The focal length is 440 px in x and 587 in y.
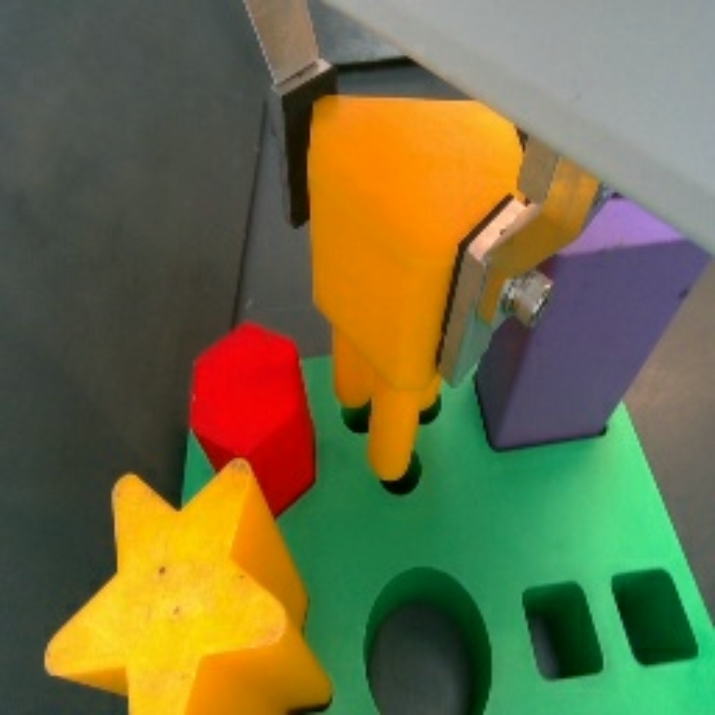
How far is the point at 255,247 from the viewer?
1.205ft

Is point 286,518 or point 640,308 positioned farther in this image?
point 286,518

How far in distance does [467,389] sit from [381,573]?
0.087 meters

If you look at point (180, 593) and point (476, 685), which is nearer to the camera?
point (180, 593)

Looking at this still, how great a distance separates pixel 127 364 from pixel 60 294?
0.044m

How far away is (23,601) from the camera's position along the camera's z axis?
7.31 inches

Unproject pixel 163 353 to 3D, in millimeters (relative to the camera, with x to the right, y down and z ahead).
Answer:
(-117, -3, 274)

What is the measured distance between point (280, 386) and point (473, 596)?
10.8 cm

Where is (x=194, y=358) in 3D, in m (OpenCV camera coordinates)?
(-0.103, -0.001, 0.290)

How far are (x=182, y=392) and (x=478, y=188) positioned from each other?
0.699 feet

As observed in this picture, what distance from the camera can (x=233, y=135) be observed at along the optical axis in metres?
0.393

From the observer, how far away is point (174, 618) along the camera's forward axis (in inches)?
3.84

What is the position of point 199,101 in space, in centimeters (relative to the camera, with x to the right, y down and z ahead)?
(-12.8, -16.7, 37.3)

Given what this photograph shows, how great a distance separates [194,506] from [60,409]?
15.5 centimetres

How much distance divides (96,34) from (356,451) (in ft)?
0.964

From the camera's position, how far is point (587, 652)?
0.617 ft

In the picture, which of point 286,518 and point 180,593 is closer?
point 180,593

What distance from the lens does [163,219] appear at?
306 mm

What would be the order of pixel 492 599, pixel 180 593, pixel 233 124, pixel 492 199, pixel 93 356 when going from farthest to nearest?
pixel 233 124, pixel 93 356, pixel 492 599, pixel 492 199, pixel 180 593

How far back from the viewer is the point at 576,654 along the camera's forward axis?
7.79 inches

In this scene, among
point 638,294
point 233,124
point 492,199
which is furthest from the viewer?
point 233,124

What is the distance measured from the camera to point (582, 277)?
0.482 ft

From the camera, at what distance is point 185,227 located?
12.55 inches
